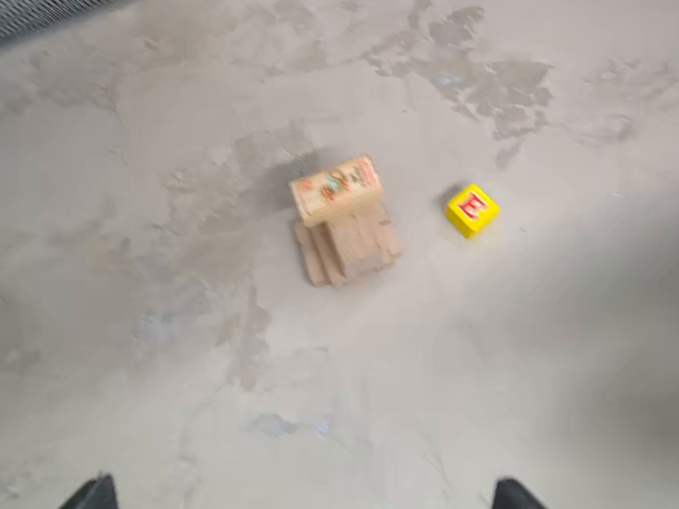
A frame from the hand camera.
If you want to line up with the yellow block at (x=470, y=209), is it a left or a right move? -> Right.
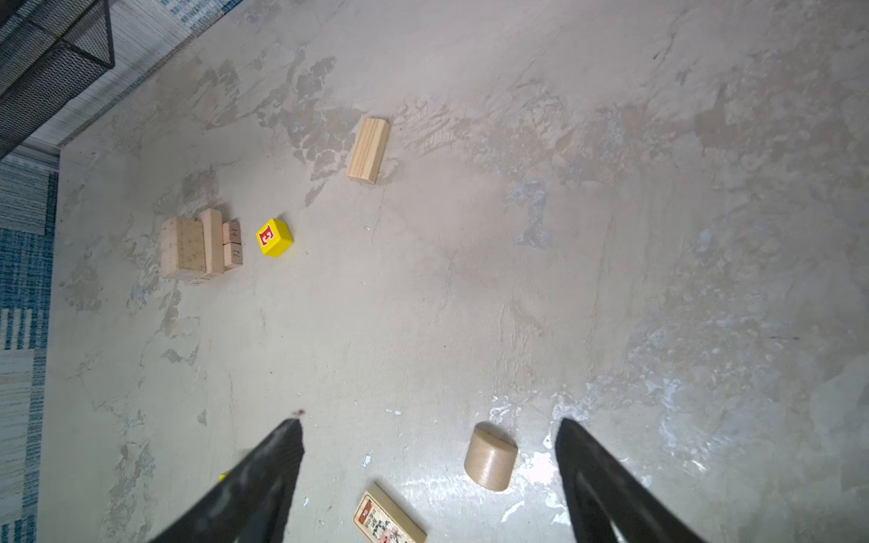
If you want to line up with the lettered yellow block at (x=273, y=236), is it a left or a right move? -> Left.
